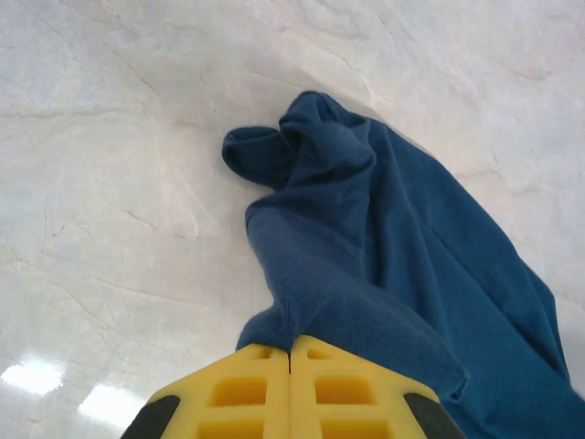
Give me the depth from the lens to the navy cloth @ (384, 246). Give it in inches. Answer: about 12.3 inches
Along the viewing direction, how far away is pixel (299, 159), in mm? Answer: about 296 millimeters
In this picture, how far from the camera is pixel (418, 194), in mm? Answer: about 342 millimeters
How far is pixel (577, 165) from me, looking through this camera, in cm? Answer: about 41.9 centimeters
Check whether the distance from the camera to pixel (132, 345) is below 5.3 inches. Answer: no
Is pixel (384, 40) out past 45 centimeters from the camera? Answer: no
